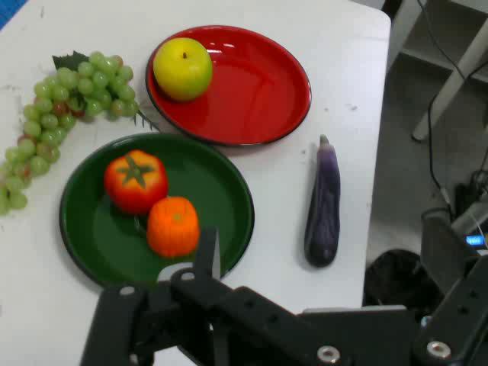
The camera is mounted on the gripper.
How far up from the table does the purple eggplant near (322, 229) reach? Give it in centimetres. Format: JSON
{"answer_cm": 3.9}
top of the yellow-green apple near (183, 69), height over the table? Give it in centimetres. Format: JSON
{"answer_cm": 7.5}
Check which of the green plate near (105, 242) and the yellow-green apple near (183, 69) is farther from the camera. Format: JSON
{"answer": "yellow-green apple"}
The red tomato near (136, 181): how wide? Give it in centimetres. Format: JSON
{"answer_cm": 7.1}
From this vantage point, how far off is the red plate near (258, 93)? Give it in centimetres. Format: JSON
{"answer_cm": 70.7}
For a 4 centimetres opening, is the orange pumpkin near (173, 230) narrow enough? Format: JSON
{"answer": false}
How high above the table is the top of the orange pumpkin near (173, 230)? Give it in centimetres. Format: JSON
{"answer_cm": 4.9}
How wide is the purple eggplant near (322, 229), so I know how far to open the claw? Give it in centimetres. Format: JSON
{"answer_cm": 3.4}
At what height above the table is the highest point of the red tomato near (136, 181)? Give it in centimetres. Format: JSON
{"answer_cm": 6.0}
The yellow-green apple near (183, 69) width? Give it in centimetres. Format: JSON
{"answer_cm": 7.9}
